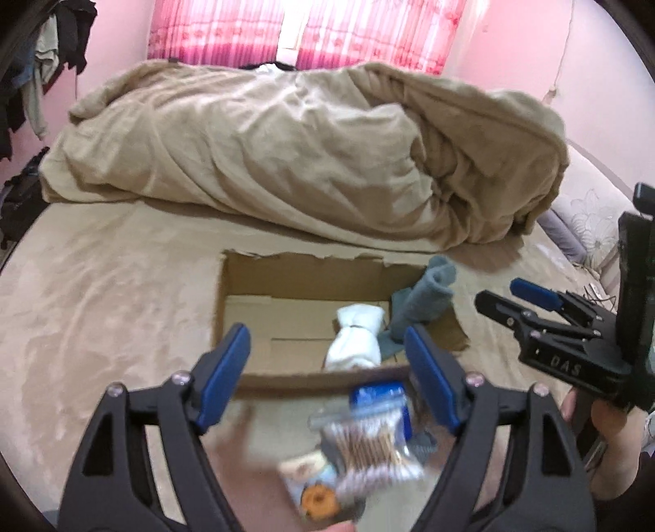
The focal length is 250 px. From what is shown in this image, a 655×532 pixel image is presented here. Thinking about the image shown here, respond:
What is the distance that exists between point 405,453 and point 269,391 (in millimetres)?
136

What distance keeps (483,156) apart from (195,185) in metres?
0.458

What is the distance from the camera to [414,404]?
0.233 metres

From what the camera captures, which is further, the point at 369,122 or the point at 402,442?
the point at 369,122

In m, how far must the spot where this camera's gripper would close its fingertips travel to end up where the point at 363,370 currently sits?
0.081

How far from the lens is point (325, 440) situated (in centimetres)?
17.2

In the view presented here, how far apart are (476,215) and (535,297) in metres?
0.306

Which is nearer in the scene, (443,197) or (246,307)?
(246,307)

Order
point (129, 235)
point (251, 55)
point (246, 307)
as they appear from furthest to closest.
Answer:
point (251, 55)
point (129, 235)
point (246, 307)

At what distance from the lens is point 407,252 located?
433mm

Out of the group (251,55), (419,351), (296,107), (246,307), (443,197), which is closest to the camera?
(419,351)

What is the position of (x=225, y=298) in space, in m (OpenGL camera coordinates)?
(-0.109, -0.037, -0.257)

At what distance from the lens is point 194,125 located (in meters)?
0.309

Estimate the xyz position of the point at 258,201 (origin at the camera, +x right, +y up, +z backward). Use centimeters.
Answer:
(-9.8, 9.2, -34.8)

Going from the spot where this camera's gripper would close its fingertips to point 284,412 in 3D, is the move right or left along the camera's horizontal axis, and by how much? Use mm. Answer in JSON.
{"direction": "left", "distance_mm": 38}

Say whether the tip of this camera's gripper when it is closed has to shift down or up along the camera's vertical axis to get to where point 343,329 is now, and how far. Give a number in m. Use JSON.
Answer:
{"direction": "down", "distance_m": 0.032}

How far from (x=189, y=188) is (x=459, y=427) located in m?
0.408

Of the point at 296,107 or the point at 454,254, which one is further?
the point at 454,254

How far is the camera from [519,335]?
0.377 feet

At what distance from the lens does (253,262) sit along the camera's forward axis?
250 mm

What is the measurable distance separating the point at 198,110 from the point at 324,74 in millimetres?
315

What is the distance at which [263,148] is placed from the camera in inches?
12.84

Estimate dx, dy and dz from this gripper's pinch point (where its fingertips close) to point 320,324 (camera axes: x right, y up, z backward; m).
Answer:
(-0.005, -0.033, -0.151)

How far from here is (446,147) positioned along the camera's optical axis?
0.376 m

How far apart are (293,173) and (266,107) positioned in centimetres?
13.9

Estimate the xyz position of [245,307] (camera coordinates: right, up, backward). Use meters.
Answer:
(-0.089, -0.048, -0.266)

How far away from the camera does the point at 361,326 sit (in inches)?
9.87
